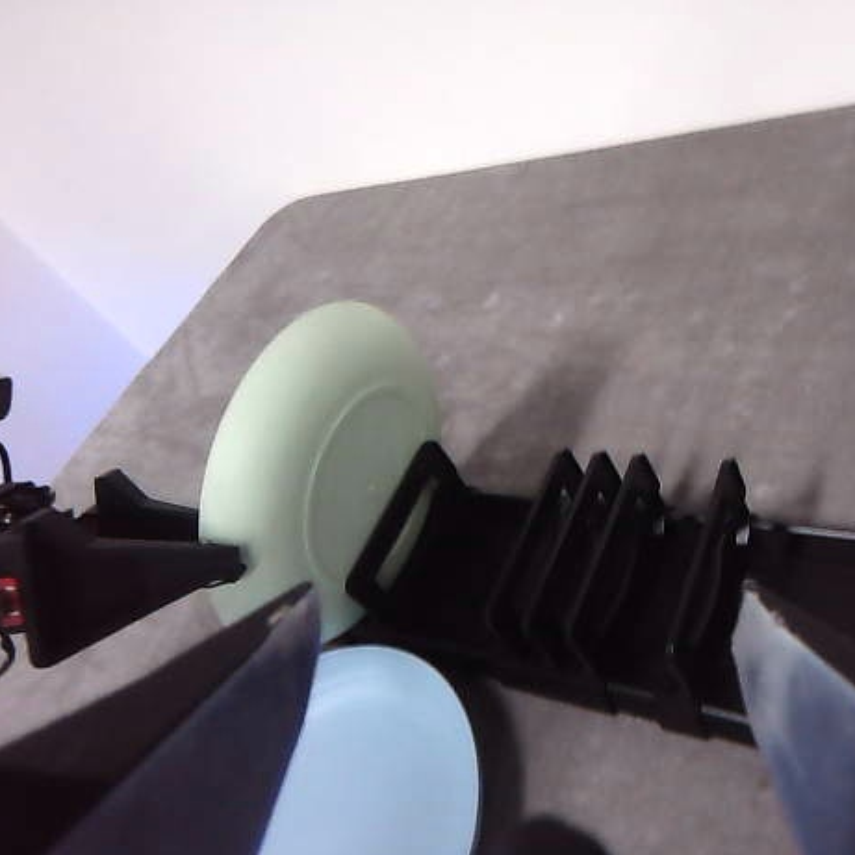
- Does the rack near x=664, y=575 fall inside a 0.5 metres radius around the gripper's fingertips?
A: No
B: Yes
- B
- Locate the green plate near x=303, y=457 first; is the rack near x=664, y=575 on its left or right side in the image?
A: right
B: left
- A
